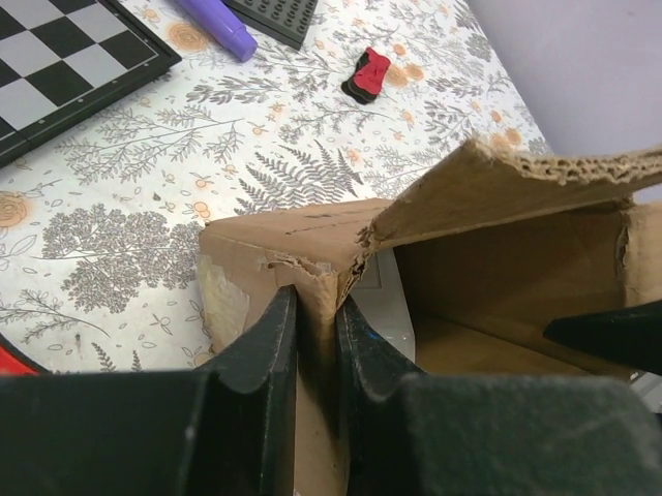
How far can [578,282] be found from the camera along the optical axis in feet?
0.665

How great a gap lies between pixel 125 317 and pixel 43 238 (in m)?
0.085

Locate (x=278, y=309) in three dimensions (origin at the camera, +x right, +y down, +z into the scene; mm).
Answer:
(-13, 17, 119)

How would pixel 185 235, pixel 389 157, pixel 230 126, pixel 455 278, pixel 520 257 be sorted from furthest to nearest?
pixel 389 157
pixel 230 126
pixel 185 235
pixel 455 278
pixel 520 257

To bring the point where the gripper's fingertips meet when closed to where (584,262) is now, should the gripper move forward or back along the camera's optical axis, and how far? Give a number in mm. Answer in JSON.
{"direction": "forward", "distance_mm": 47}

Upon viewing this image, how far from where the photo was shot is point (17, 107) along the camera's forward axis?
306 mm

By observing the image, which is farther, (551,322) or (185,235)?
(185,235)

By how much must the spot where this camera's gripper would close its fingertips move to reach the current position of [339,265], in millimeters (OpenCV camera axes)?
(6, -14, -29)

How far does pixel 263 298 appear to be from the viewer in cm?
16.9

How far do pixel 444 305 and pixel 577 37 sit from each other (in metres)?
0.557

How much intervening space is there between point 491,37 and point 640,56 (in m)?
0.243

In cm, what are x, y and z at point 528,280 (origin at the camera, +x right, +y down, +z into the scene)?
(11.6, 1.6, 22.7)

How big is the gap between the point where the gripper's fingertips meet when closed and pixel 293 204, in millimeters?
258

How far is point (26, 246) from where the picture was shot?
292 mm

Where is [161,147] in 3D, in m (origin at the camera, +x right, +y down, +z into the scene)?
(-0.145, -0.094, 0.364)

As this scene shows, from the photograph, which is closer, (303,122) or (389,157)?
(303,122)

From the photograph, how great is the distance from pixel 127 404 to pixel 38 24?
43.0cm

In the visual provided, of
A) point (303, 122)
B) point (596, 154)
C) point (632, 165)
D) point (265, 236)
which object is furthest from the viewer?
point (596, 154)

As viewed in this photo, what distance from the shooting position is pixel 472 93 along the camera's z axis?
592 mm

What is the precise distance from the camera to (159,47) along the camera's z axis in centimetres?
37.8

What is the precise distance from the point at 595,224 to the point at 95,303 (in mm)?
318

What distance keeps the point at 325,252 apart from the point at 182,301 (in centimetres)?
22.7

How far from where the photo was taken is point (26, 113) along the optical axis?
1.007ft

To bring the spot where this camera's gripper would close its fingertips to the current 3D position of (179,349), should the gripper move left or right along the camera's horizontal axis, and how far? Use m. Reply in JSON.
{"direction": "left", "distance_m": 0.108}

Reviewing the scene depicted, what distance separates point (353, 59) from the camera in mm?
514

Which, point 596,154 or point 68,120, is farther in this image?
point 596,154

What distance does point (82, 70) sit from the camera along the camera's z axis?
339 mm
